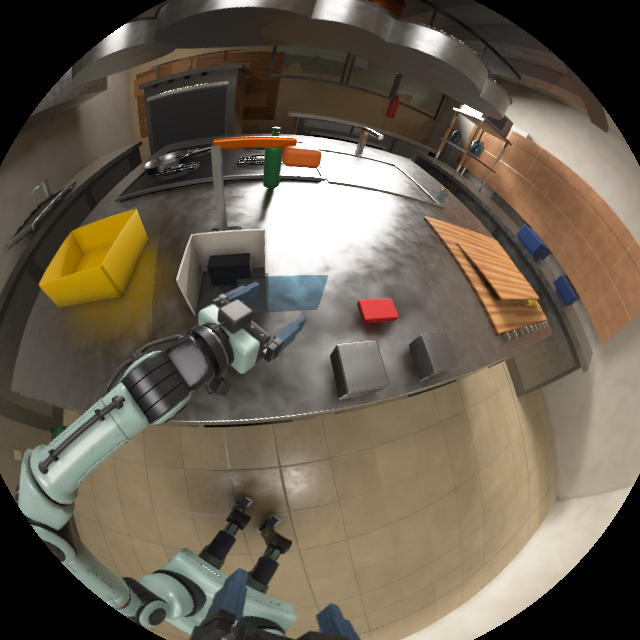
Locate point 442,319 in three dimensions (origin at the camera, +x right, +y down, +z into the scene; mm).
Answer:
(375, -2, 581)

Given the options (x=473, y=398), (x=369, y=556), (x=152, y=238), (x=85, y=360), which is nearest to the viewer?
(x=85, y=360)

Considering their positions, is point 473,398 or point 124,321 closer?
point 124,321

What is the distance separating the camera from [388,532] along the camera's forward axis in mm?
850

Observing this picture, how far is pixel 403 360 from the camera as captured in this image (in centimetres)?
48.4

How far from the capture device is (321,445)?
1137mm

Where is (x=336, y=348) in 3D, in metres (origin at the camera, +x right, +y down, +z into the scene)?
(0.032, 0.054, 0.406)

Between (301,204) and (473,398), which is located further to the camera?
(473,398)

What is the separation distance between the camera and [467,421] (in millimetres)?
1349

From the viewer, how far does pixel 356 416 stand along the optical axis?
1268mm

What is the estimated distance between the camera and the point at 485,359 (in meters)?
0.54

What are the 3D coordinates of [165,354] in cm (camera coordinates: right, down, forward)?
(-16.4, 3.7, 18.4)

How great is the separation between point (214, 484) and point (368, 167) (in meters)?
2.29

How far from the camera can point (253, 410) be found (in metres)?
0.37

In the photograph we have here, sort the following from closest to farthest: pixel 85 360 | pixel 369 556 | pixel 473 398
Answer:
pixel 85 360 < pixel 369 556 < pixel 473 398

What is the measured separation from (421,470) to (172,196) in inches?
84.86

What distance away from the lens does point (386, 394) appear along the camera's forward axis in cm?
43.2

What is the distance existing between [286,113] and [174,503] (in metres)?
5.05

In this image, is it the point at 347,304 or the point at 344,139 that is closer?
the point at 347,304

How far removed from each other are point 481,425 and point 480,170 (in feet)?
11.79

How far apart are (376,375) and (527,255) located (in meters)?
2.34

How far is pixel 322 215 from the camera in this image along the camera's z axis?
29.03 inches

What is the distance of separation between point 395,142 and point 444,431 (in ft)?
15.10
